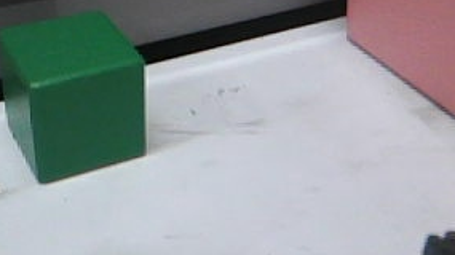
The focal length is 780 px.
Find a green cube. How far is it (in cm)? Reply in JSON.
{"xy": [69, 67], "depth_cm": 30.7}
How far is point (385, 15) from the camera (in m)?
0.387
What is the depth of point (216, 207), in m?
0.314
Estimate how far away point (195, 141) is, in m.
0.351
